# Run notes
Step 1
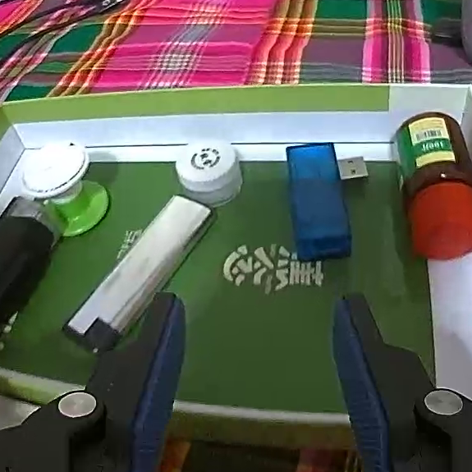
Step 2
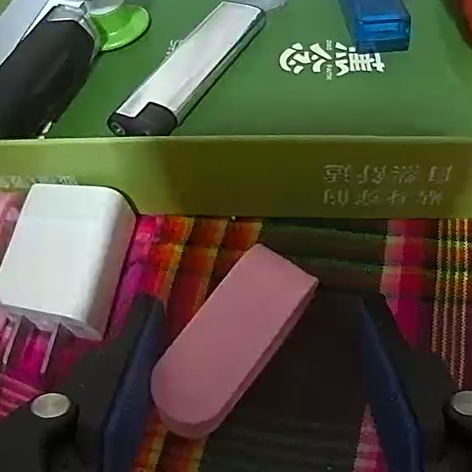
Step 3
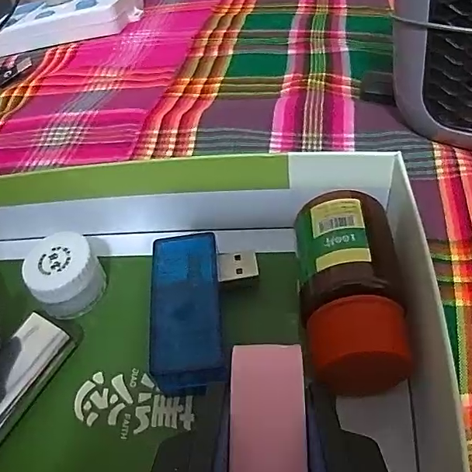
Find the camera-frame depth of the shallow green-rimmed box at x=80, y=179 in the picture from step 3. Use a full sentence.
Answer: The shallow green-rimmed box at x=80, y=179 in the picture from step 3 sits 163 mm from the camera.
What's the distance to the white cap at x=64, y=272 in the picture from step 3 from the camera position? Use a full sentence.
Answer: Measured from the camera, the white cap at x=64, y=272 in the picture from step 3 is 150 mm away.
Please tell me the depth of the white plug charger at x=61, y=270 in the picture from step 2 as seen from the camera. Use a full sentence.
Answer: Relative to the camera, the white plug charger at x=61, y=270 in the picture from step 2 sits at a depth of 126 mm.
